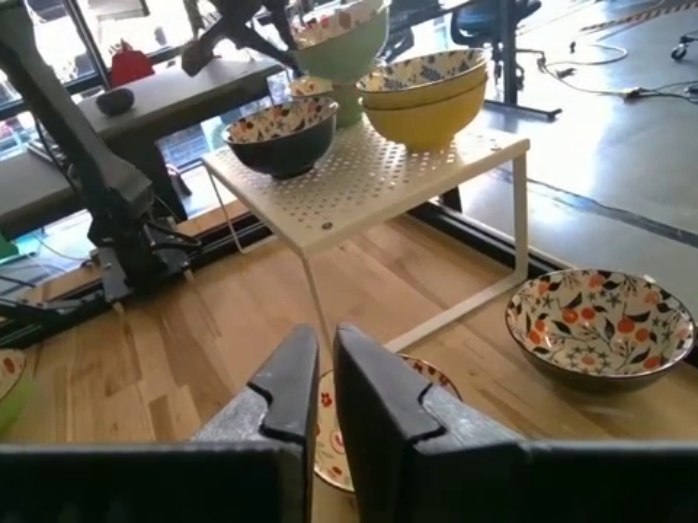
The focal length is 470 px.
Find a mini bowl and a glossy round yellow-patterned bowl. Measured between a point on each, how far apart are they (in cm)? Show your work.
Mini bowl: at (279, 138), depth ≈ 43.1 cm
Glossy round yellow-patterned bowl: at (438, 67), depth ≈ 45.0 cm
Offset in the image plane ≈ 16.9 cm
Depth offset = 45.0 - 43.1 = 1.9 cm
Total distance = √(offset in the image plane² + depth offset²) = √(16.9² + 1.9²) = 17.0 cm
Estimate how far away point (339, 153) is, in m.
0.507
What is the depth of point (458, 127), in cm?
42.0
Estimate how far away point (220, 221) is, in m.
0.801
